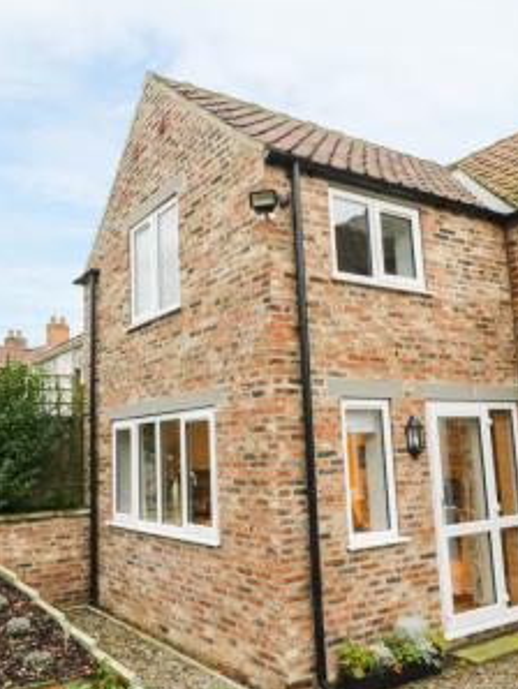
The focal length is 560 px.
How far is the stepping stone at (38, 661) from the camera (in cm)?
584.0
